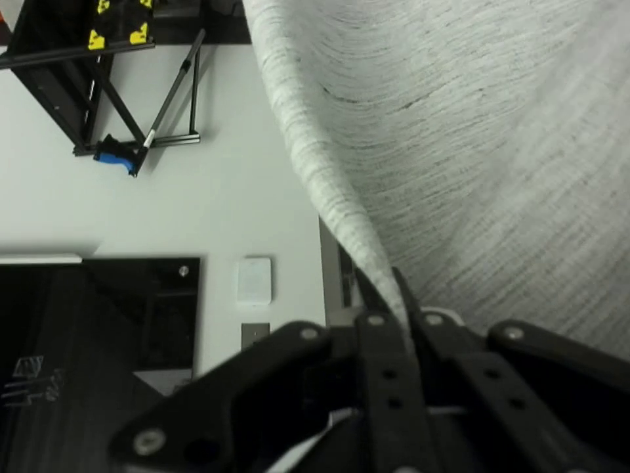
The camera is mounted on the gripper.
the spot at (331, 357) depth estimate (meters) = 0.12
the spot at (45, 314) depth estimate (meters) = 1.24
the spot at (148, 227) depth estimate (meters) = 1.40
